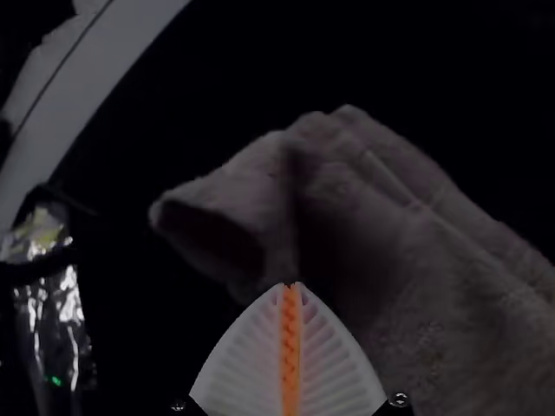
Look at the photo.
excess range of the spot at <2, 176> relative to the spot at <465, 208>:
44.4 cm
